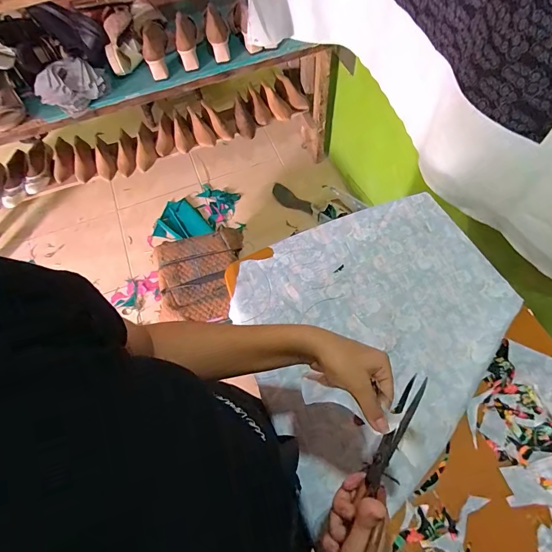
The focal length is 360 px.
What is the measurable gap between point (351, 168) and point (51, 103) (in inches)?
46.93

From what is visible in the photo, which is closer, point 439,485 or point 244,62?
point 439,485

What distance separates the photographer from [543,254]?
747mm

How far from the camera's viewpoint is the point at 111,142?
5.289ft

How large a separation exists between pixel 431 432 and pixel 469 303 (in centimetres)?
24.1

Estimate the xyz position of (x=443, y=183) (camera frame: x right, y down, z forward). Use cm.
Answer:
(40.9, -22.6, 86.8)

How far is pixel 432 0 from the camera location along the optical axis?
0.755 m

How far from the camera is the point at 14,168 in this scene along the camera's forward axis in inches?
61.00

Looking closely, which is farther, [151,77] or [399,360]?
[151,77]

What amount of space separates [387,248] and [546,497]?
1.473ft

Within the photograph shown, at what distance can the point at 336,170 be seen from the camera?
5.681 ft

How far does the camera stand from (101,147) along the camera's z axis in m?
1.592

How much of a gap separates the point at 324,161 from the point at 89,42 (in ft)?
3.384

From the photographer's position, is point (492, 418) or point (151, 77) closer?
point (492, 418)

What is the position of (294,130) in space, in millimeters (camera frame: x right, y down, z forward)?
(93, -722, 1761)

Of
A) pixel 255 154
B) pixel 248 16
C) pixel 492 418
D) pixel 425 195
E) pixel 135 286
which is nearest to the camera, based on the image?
pixel 492 418

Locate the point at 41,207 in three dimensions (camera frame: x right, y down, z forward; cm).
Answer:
(-111.9, -32.7, 173.1)

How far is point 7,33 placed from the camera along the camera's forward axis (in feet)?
3.686

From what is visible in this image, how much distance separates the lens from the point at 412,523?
0.509 m

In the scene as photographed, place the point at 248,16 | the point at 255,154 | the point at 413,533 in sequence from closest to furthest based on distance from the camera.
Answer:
the point at 413,533, the point at 248,16, the point at 255,154

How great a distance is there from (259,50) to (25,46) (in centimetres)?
72.3

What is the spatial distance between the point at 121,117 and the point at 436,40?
4.285 ft

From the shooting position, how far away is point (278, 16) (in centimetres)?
112.8
